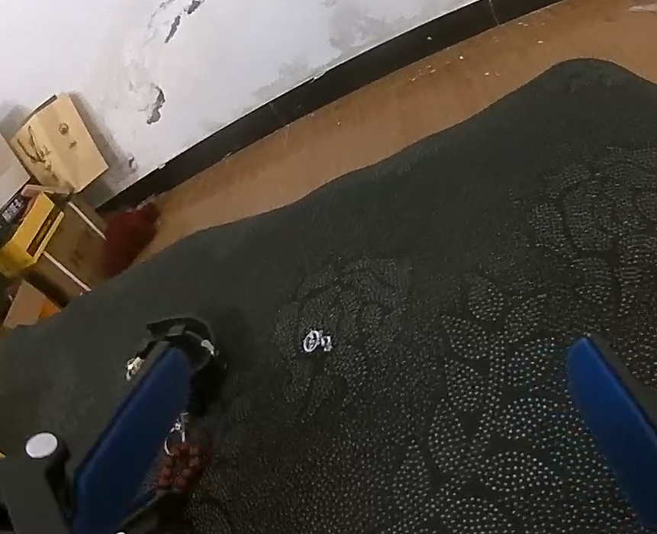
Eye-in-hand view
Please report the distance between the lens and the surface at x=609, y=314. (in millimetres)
Approx. 180 mm.
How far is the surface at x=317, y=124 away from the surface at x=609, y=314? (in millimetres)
Approx. 1355 mm.
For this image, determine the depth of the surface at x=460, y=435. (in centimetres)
Approx. 18.8 cm.
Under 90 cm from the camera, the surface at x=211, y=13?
No.
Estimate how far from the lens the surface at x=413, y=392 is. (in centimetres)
Approx. 21.4 cm.
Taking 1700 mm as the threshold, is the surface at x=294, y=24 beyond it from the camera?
No.
